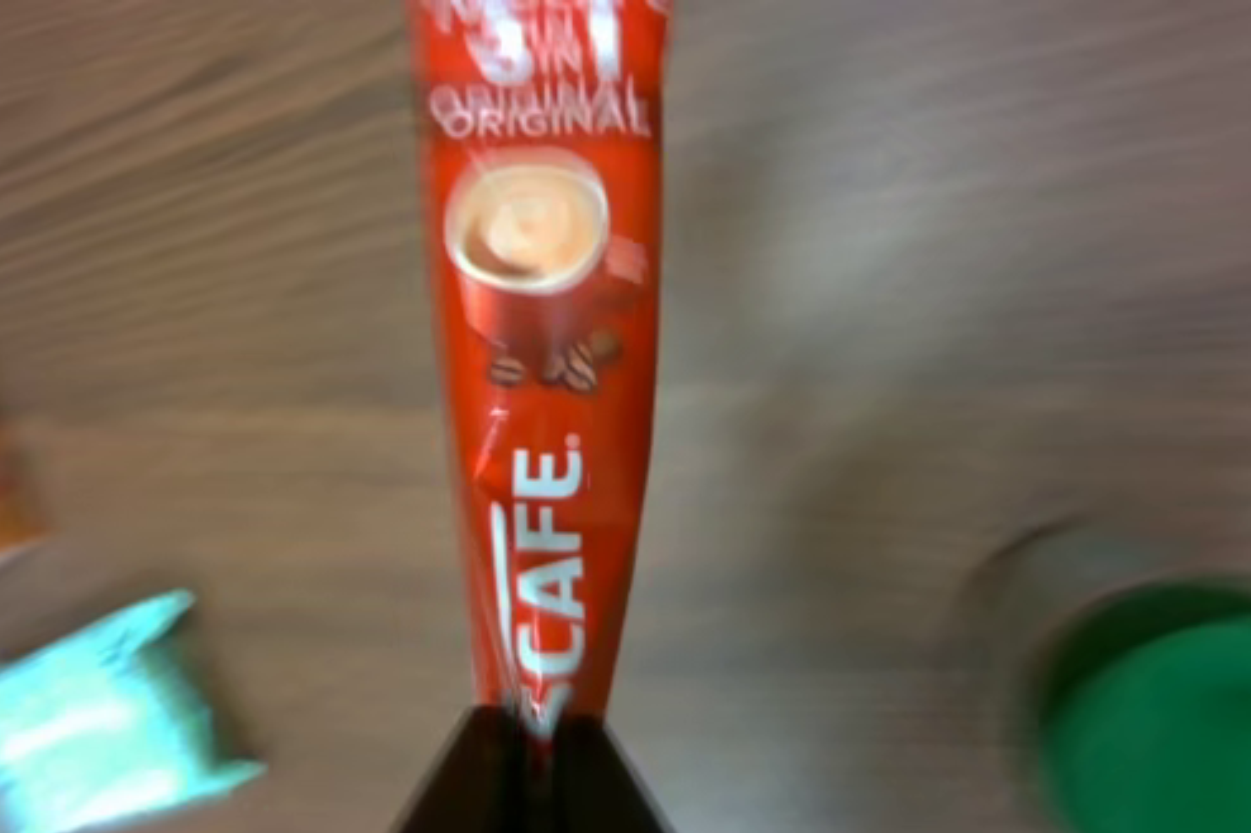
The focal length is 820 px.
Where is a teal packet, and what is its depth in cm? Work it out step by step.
Position in the image: (87, 732)
Opposite edges: (60, 641), (129, 818)
Size in pixels = √((129 - 60)² + (818 - 641)²) = 190 px
Physical size ≈ 6.9 cm
Distance from the camera = focal length × physical size / size in pixels = 820 × 6.9 / 190 = 29.8 cm
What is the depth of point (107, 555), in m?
0.32
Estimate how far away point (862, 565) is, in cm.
23.2
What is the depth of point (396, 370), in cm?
27.0
